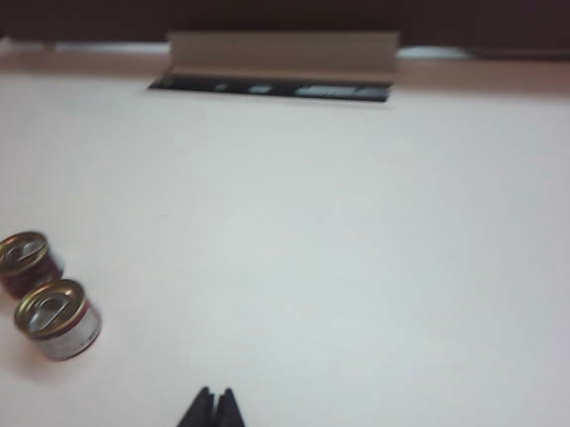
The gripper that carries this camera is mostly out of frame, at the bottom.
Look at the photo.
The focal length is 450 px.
Q1. Do you need to move left to be aligned with the can at pixel (54, 315)? Return a boolean.
A1. true

Q2. How far past the fingertips, in the pointing direction, is the can at pixel (54, 315)? Give it in cm.
A2. 19.3 centimeters more.

